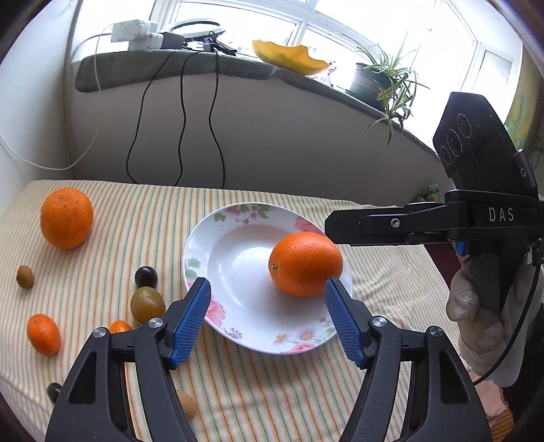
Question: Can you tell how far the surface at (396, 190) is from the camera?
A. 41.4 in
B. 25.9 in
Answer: B

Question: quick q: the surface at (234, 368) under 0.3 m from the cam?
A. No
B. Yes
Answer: B

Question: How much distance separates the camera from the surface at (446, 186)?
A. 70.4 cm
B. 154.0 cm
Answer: A

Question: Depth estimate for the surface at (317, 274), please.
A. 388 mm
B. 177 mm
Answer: B

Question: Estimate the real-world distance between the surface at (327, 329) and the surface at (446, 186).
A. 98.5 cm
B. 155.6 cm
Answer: A

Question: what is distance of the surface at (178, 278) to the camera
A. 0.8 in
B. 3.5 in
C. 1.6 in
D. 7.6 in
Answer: D

